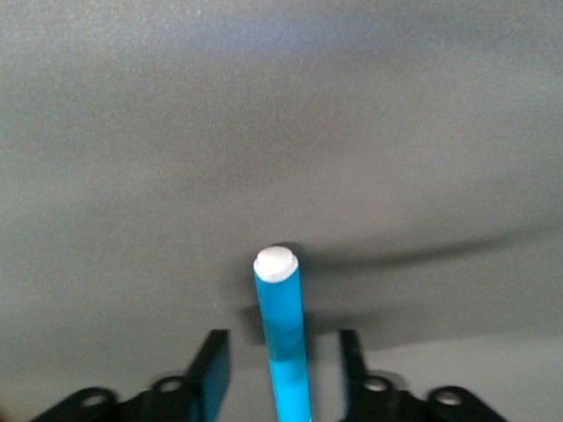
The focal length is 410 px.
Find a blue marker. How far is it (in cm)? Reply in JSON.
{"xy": [283, 349], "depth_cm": 14.6}
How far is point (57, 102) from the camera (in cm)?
11.4
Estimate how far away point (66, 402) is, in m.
0.108
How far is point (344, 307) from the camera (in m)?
0.146
